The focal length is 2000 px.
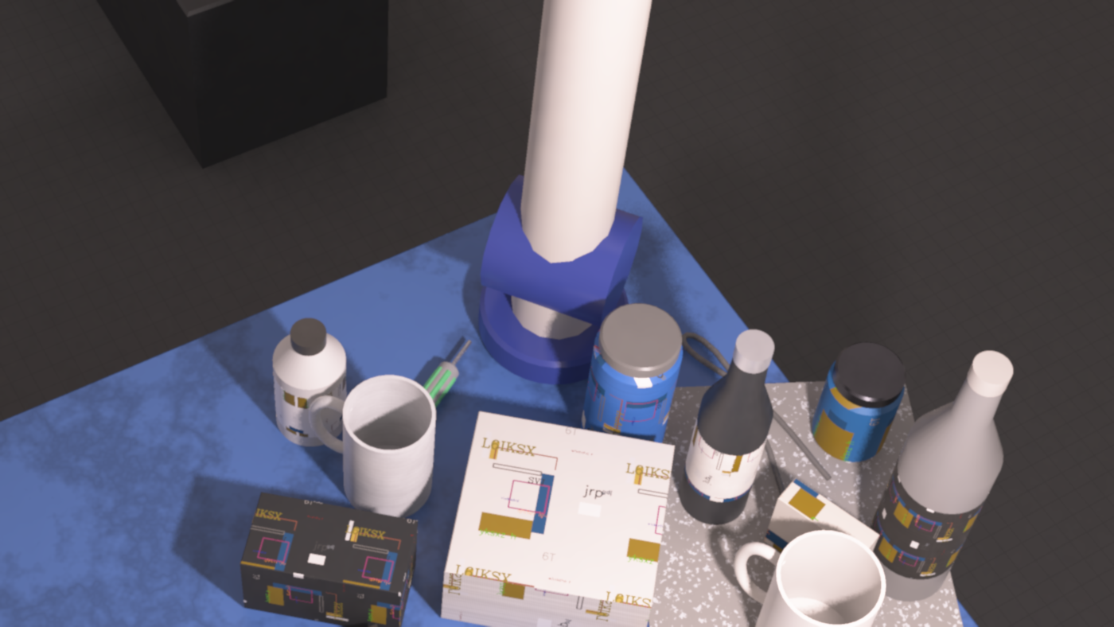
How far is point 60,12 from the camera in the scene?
9.831 ft

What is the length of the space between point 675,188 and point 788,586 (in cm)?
129.3

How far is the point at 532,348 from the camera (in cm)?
178.1

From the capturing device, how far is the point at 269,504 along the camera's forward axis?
162.1 centimetres

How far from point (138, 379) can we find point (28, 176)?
113.4 centimetres

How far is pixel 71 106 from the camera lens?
2893 millimetres

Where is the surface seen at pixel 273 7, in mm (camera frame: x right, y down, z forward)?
(-378, -407, 2664)

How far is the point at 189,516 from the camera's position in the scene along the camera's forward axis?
1696mm

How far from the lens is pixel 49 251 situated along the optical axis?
2740mm

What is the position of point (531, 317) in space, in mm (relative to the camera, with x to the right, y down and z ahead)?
(-23, 4, 1776)

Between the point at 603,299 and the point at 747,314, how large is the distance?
1.097 m

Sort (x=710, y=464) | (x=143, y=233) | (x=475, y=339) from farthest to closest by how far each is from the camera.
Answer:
(x=143, y=233) > (x=475, y=339) > (x=710, y=464)

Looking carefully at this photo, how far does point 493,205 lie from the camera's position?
284.8 cm

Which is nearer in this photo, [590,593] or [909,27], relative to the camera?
[590,593]

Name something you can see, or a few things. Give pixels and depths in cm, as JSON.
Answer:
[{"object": "mug", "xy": [816, 582], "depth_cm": 166.6}, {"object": "jar", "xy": [858, 402], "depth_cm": 170.1}]

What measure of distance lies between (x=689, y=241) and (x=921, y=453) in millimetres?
1305

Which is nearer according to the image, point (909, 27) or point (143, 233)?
point (143, 233)

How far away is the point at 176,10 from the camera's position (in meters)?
2.625
